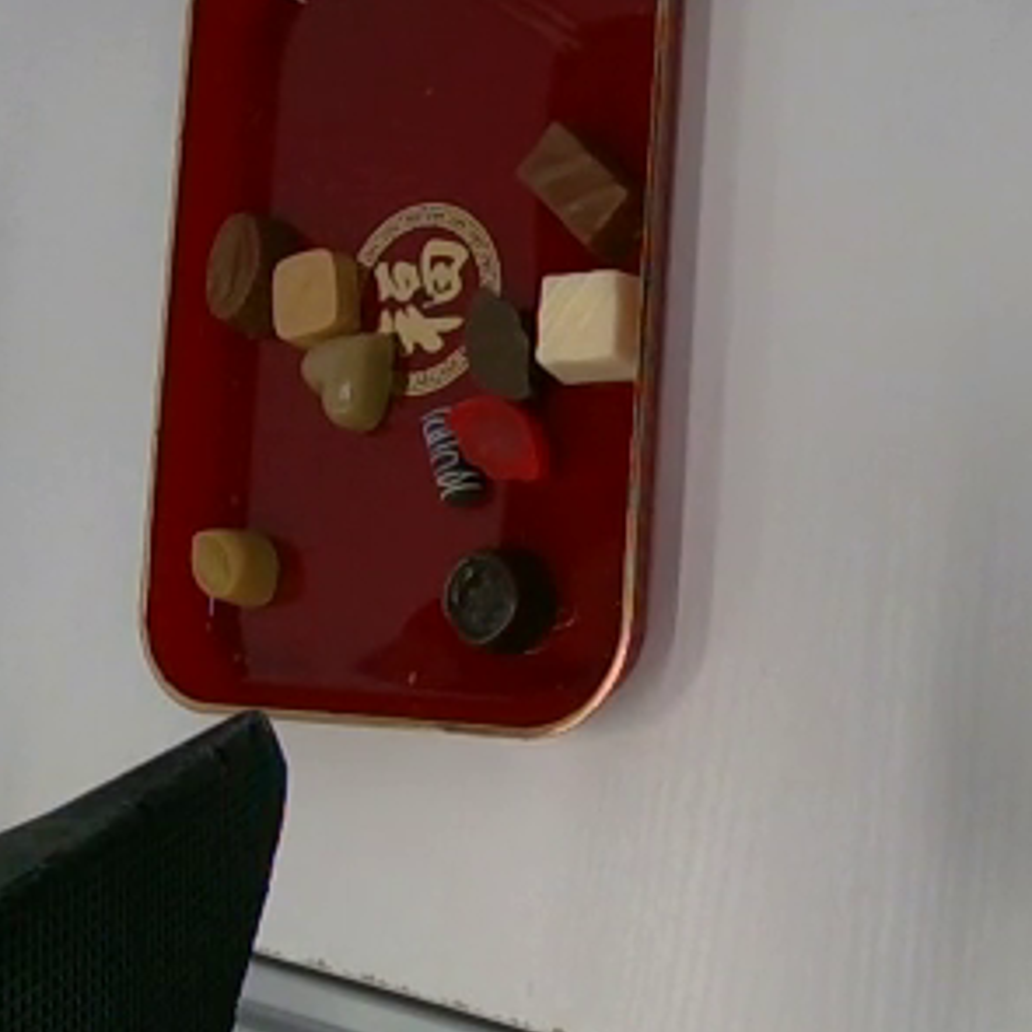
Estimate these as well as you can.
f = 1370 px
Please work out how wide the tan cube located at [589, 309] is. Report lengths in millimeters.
26 millimetres or so.
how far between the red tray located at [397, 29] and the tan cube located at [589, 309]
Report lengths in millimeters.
My estimate is 125 millimetres.
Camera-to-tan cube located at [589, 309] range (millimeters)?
I'd estimate 344 millimetres.
